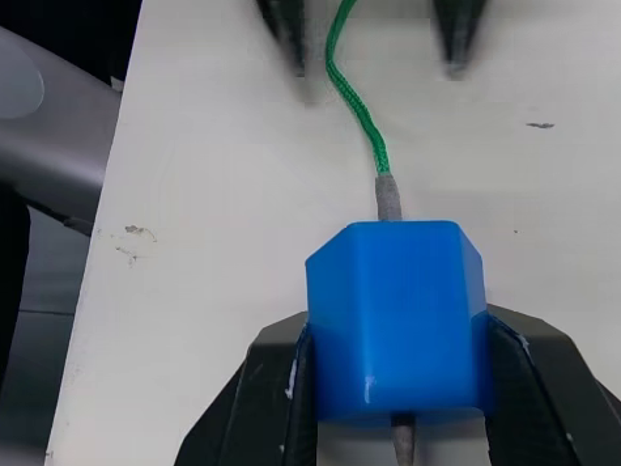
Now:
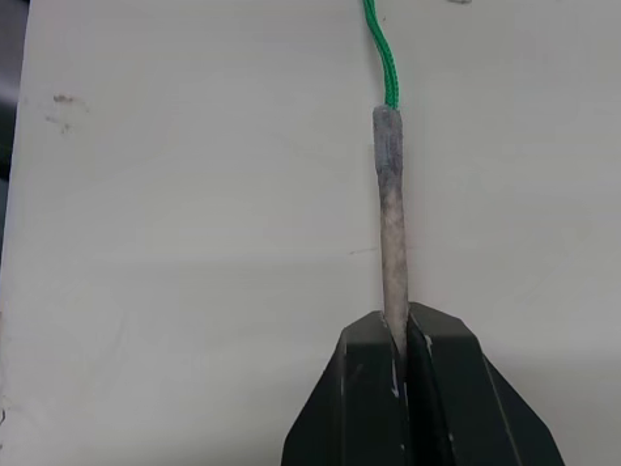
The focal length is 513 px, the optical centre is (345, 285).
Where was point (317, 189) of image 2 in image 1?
hidden
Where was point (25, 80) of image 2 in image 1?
[101, 211]
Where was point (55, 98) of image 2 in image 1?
[127, 228]
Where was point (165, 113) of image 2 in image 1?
[230, 245]
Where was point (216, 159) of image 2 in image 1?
[277, 295]
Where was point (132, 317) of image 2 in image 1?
hidden
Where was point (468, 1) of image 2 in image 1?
[550, 126]
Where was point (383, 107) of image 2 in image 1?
moved
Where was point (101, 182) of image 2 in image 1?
[161, 316]
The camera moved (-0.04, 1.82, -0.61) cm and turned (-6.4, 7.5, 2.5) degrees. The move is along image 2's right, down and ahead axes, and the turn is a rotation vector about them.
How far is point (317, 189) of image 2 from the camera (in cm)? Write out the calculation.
Same point in image 1: hidden, so can't triangulate
Depth by eye ≈ 10.7 cm
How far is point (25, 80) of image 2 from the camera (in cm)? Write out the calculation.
Same point in image 1: (101, 211)
Lens distortion: small
Corrected for the turn = (101, 211) rotated by (6.4, -7.5, -2.5) degrees = (1, 157)
Disparity in y = 157 - 80 = 77 px
Pixels from centre = 157 - 285 = -128 px
Depth = (focal length * move down - pixels from centre * move ahead) / disparity = (513 * 1.82 - (-128) * (-0.61)) / 77 = (933.66 - 78.08) / 77 = 855.58 / 77 = 11.1 cm
